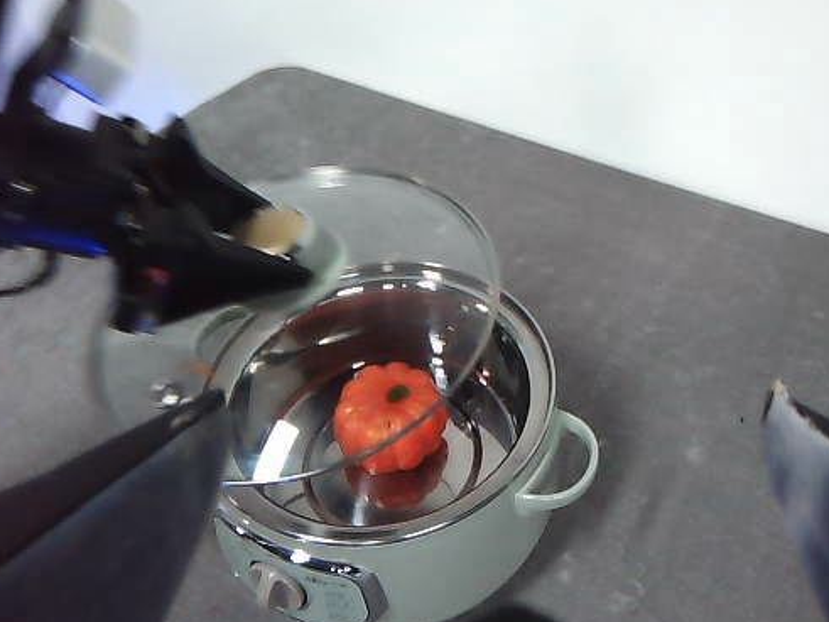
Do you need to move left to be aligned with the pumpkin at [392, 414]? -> Yes.
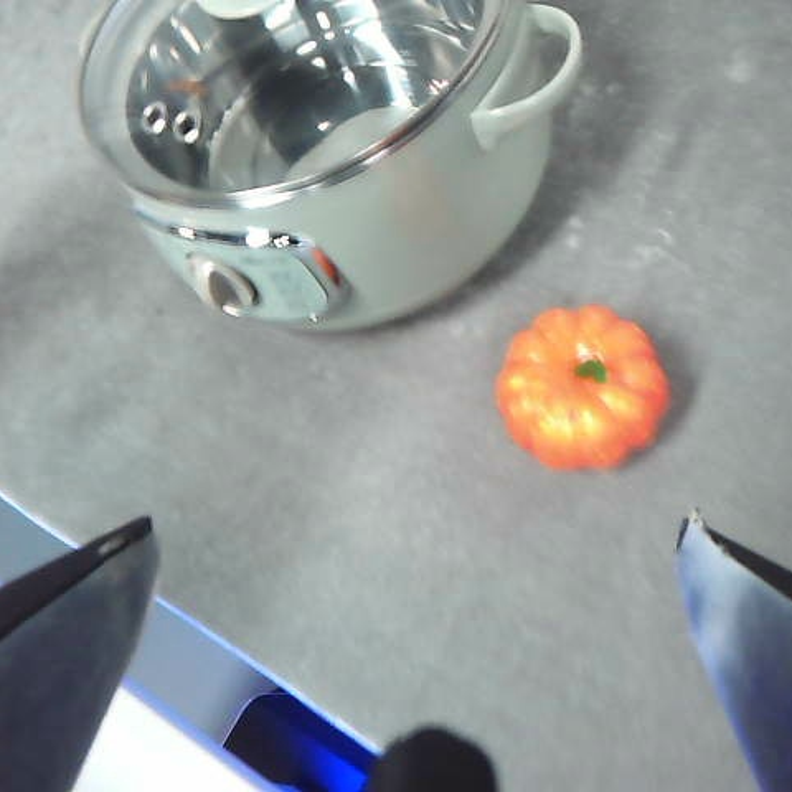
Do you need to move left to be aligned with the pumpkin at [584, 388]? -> No.
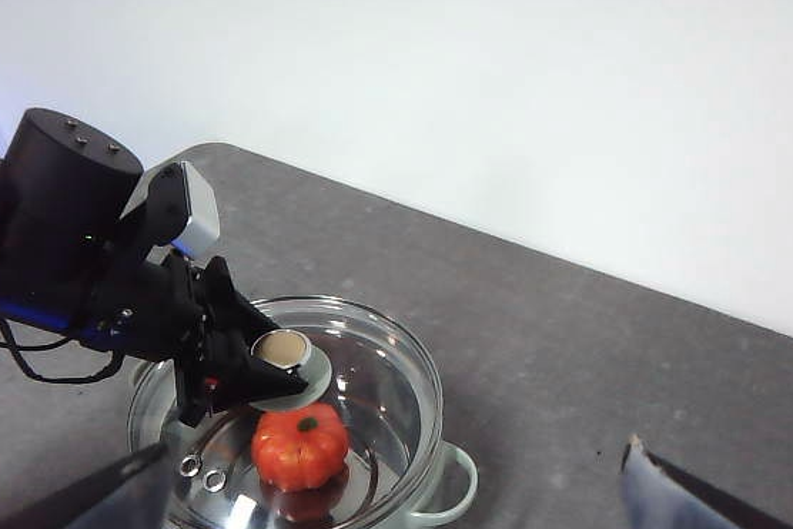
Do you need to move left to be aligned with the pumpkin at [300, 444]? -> Yes.
